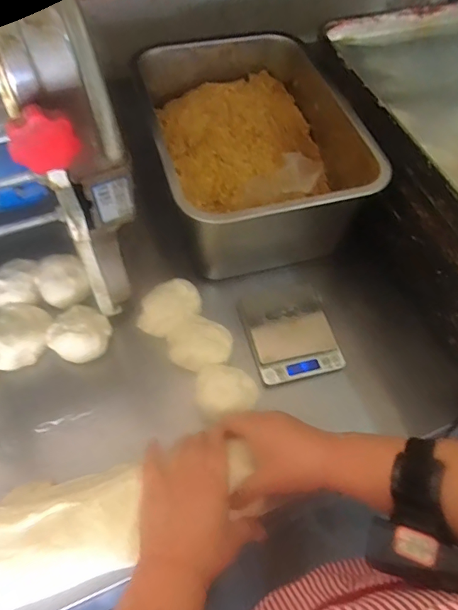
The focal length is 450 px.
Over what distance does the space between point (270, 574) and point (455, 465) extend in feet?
3.339

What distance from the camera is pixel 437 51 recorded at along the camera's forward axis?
67.0 cm

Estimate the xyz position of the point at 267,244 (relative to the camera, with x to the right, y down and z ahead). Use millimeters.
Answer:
(52, -82, 612)

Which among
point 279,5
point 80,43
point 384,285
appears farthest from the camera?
point 279,5

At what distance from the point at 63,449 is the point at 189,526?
493 millimetres

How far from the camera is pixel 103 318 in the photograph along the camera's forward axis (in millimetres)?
553

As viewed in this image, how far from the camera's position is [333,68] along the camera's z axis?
24.28 inches

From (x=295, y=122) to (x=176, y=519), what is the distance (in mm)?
576

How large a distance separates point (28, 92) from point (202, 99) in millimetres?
431

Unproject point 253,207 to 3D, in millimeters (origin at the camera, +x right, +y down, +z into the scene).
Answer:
(27, -108, 497)

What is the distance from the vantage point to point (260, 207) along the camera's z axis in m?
0.496

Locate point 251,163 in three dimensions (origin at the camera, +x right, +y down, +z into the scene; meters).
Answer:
(0.033, -0.207, 0.660)

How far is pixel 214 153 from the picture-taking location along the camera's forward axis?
65.1 cm

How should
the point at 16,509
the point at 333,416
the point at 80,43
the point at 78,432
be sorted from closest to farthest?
the point at 80,43 < the point at 16,509 < the point at 333,416 < the point at 78,432

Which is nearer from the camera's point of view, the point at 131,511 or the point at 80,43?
the point at 80,43

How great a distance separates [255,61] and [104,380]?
538mm

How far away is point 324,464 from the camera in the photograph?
0.390 meters

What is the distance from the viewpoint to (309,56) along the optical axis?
64.8 cm

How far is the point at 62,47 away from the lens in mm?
294

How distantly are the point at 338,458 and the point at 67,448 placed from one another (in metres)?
0.578

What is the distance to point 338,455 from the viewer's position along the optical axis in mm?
386

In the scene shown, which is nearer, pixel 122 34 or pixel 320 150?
pixel 320 150

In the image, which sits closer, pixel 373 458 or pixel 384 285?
pixel 373 458
